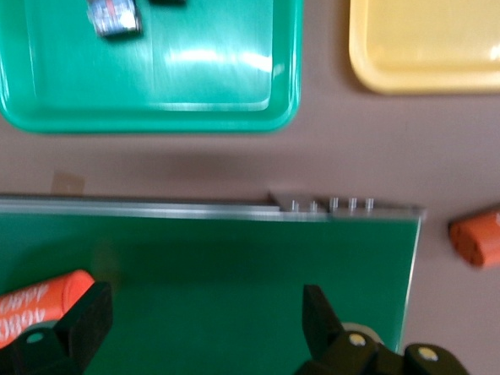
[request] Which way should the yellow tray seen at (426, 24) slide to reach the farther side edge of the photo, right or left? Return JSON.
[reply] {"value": "left"}
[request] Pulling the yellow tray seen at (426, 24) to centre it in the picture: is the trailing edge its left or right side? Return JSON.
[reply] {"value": "right"}
